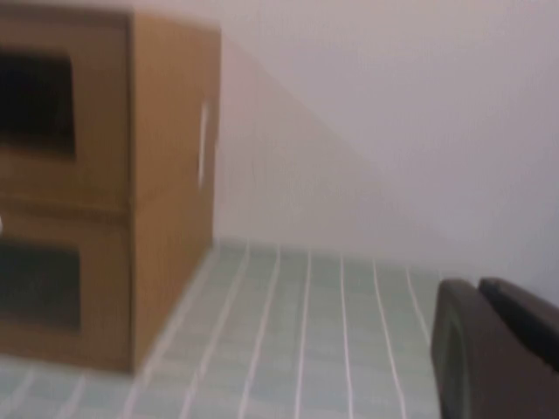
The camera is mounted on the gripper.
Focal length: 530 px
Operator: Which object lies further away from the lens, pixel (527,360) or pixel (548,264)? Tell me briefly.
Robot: Probably pixel (548,264).
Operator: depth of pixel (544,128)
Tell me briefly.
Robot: Depth: 69.9 cm.
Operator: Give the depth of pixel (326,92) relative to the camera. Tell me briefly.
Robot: Roughly 72.4 cm.
